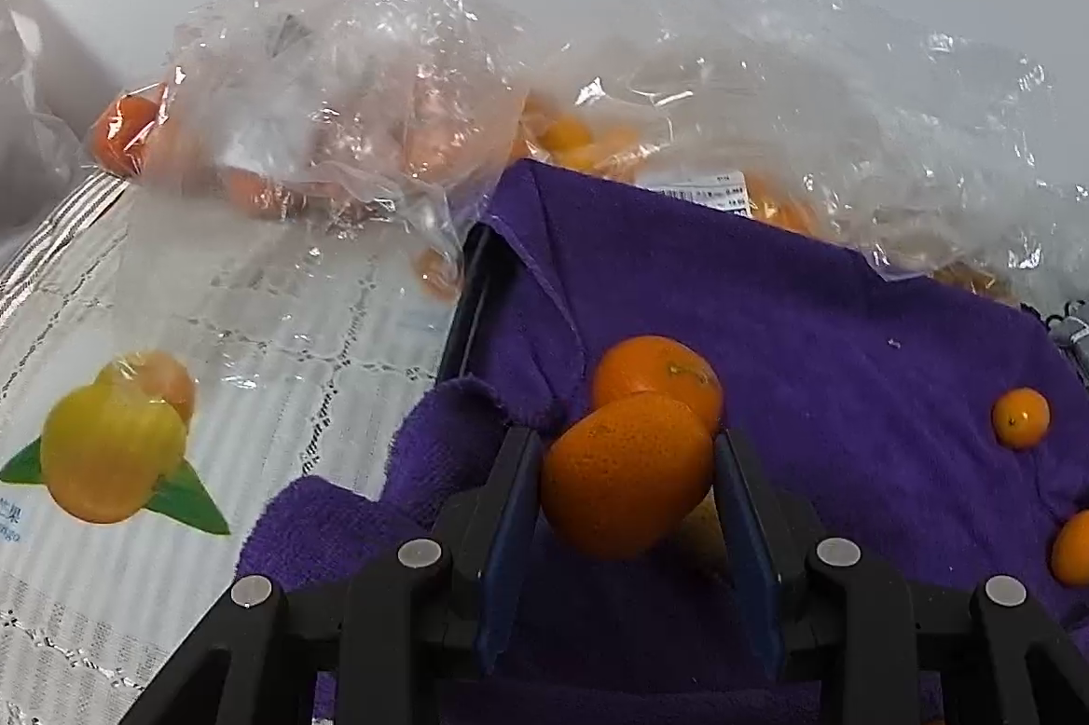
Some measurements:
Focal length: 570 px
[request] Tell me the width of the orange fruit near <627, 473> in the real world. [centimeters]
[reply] My estimate is 3.8cm.
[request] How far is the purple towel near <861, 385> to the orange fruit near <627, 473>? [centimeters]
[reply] I get 17.1cm.
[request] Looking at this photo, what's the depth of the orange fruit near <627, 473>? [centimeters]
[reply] About 10.9cm from the camera.
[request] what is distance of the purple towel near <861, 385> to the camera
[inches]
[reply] I'd say 9.5in.
